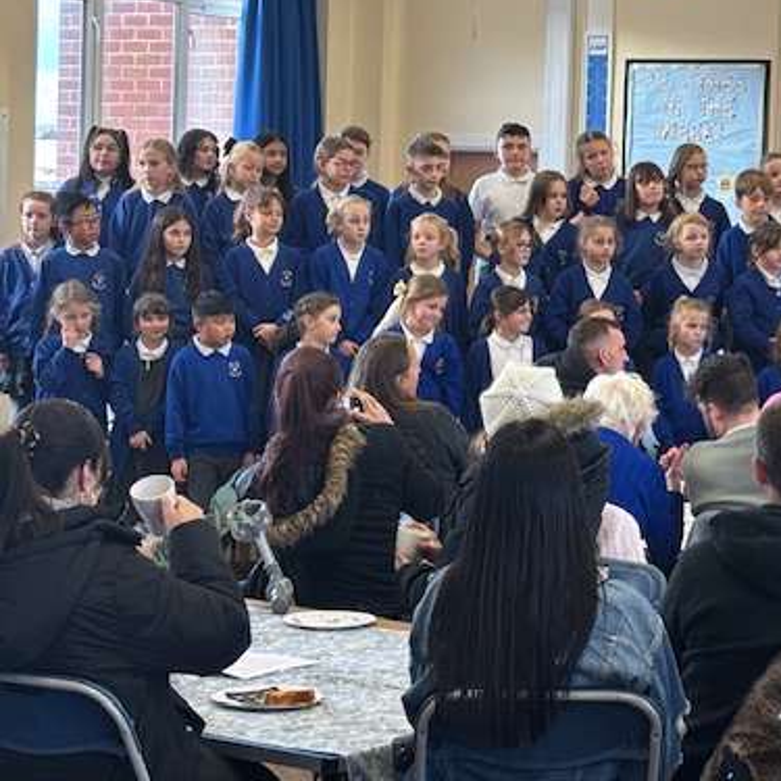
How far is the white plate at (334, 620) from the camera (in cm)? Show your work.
Endpoints: (282, 620), (376, 620)
True size ≈ 21.8 cm
Apparent size = 376 - 282 = 94 px
Focal length ≈ 1900 px
Distance = focal length × true size / apparent size = 1900 × 21.8 / 94 = 440.6 cm
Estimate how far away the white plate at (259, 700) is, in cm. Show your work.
Endpoints: (210, 698), (321, 698)
True size ≈ 21.5 cm
Apparent size = 321 - 210 = 111 px
Distance = focal length × true size / apparent size = 1900 × 21.5 / 111 = 368.0 cm
